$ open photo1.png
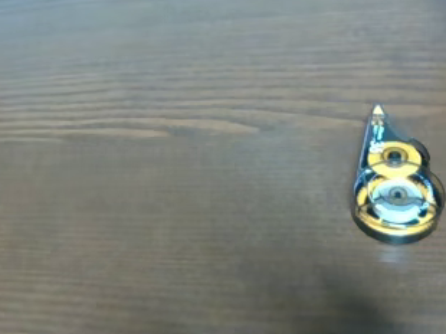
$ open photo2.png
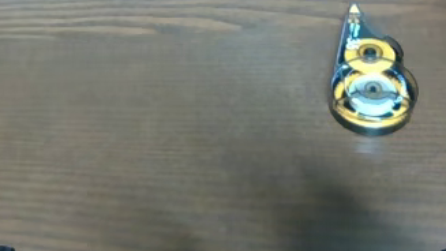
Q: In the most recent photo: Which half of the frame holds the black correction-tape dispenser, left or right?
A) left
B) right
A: B
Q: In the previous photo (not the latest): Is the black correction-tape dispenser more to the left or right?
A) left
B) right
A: B
